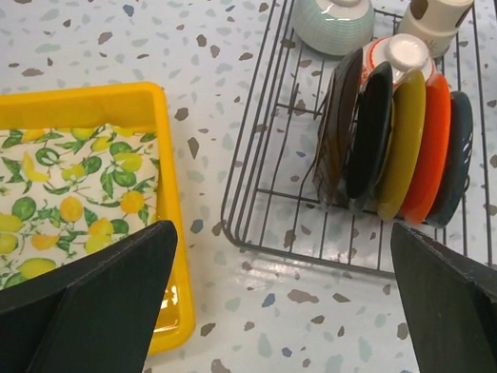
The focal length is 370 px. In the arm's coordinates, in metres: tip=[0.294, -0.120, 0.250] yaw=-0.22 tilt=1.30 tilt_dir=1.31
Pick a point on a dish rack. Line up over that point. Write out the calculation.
Dish rack: pixel (241, 177)
Where the gripper would land: (255, 301)
Gap right in the image ≈ -0.022 m
Gap up in the image ≈ 0.129 m
Image right, in the arm's axes = (cos(yaw), sin(yaw)) = (cos(-0.22), sin(-0.22)) = (0.976, -0.218)
Image up, in the arm's axes = (-sin(yaw), cos(yaw)) = (0.218, 0.976)
Move = gap right × image right + gap up × image up = -0.022 × (0.976, -0.218) + 0.129 × (0.218, 0.976) = (0.007, 0.131) m
New position = tip + move = (0.294, -0.120) + (0.007, 0.131) = (0.301, 0.011) m
Distance to move = √(0.007² + 0.131²) = 0.131 m
Already lined up (within 0.02 m)? 0.131 ≥ 0.02, so no
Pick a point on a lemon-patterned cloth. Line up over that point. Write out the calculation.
Lemon-patterned cloth: pixel (69, 195)
Where the gripper would land: (255, 301)
Gap right in the image ≈ -0.178 m
Gap up in the image ≈ 0.087 m
Image right, in the arm's axes = (cos(yaw), sin(yaw)) = (cos(-0.22), sin(-0.22)) = (0.976, -0.218)
Image up, in the arm's axes = (-sin(yaw), cos(yaw)) = (0.218, 0.976)
Move = gap right × image right + gap up × image up = -0.178 × (0.976, -0.218) + 0.087 × (0.218, 0.976) = (-0.155, 0.124) m
New position = tip + move = (0.294, -0.120) + (-0.155, 0.124) = (0.139, 0.004) m
Distance to move = √((-0.155)² + 0.124²) = 0.198 m
Already lined up (within 0.02 m)? 0.198 ≥ 0.02, so no
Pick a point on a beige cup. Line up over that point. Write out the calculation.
Beige cup: pixel (438, 2)
Where the gripper would land: (255, 301)
Gap right in the image ≈ 0.189 m
Gap up in the image ≈ 0.316 m
Image right, in the arm's axes = (cos(yaw), sin(yaw)) = (cos(-0.22), sin(-0.22)) = (0.976, -0.218)
Image up, in the arm's axes = (-sin(yaw), cos(yaw)) = (0.218, 0.976)
Move = gap right × image right + gap up × image up = 0.189 × (0.976, -0.218) + 0.316 × (0.218, 0.976) = (0.253, 0.267) m
New position = tip + move = (0.294, -0.120) + (0.253, 0.267) = (0.547, 0.147) m
Distance to move = √(0.253² + 0.267²) = 0.368 m
Already lined up (within 0.02 m)? 0.368 ≥ 0.02, so no
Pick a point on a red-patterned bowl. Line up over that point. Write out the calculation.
Red-patterned bowl: pixel (404, 49)
Where the gripper would land: (255, 301)
Gap right in the image ≈ 0.148 m
Gap up in the image ≈ 0.260 m
Image right, in the arm's axes = (cos(yaw), sin(yaw)) = (cos(-0.22), sin(-0.22)) = (0.976, -0.218)
Image up, in the arm's axes = (-sin(yaw), cos(yaw)) = (0.218, 0.976)
Move = gap right × image right + gap up × image up = 0.148 × (0.976, -0.218) + 0.260 × (0.218, 0.976) = (0.201, 0.221) m
New position = tip + move = (0.294, -0.120) + (0.201, 0.221) = (0.495, 0.101) m
Distance to move = √(0.201² + 0.221²) = 0.299 m
Already lined up (within 0.02 m)? 0.299 ≥ 0.02, so no
